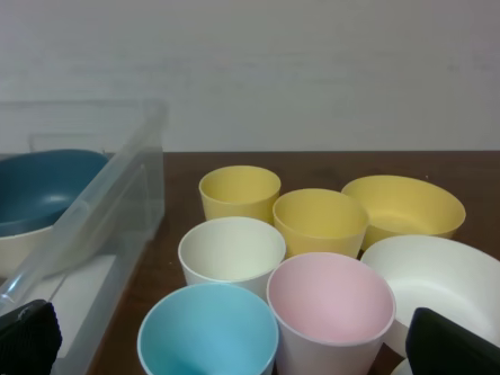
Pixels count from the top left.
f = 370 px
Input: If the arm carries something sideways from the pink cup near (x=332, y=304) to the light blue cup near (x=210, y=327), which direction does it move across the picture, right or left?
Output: Left
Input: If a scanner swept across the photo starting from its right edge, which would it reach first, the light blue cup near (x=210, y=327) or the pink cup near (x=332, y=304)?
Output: The pink cup
